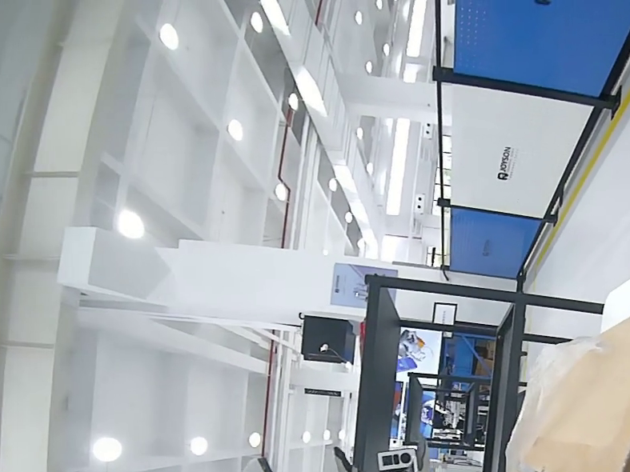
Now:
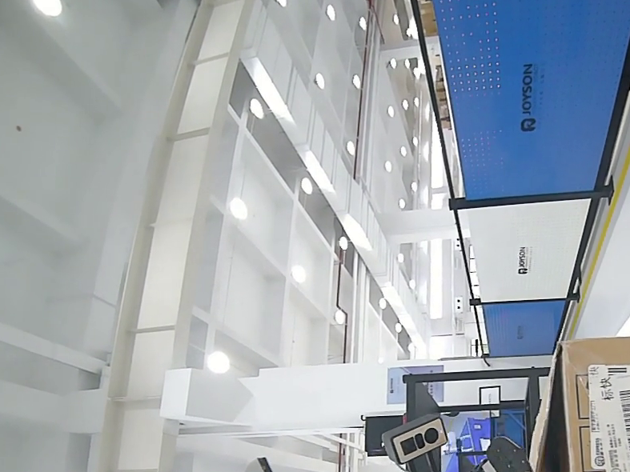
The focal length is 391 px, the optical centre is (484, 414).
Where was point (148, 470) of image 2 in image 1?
[44, 344]
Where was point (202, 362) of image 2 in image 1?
[110, 222]
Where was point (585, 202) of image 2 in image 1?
[586, 109]
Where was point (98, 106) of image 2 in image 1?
out of view
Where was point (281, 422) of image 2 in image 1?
[205, 306]
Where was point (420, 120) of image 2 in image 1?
out of view
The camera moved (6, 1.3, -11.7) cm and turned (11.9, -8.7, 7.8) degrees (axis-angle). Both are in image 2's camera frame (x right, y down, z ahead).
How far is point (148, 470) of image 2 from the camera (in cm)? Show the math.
In image 1: (44, 344)
Lens distortion: too large to triangulate
Estimated depth ≈ 281.8 cm
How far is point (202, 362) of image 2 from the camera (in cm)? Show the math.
In image 1: (110, 222)
Lens distortion: too large to triangulate
Estimated depth ≈ 356.9 cm
